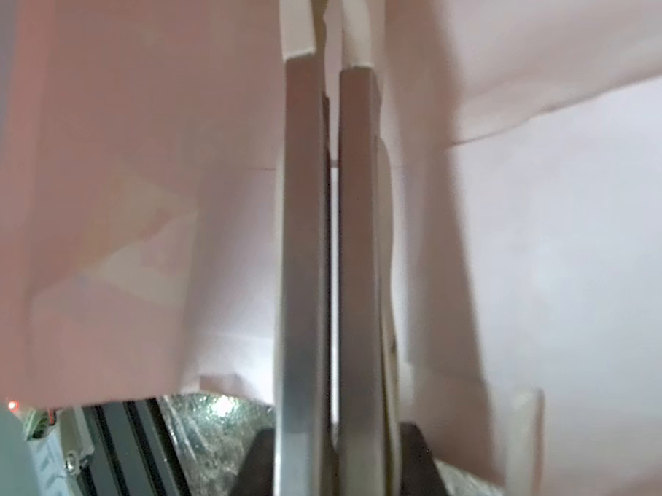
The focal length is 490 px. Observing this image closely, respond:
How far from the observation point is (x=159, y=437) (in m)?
0.259

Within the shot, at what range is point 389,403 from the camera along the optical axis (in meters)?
0.085

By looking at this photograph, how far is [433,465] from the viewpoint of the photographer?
3.40 inches

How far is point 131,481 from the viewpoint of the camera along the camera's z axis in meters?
0.272

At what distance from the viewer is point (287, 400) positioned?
0.082 meters

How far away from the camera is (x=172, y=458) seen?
0.257 m
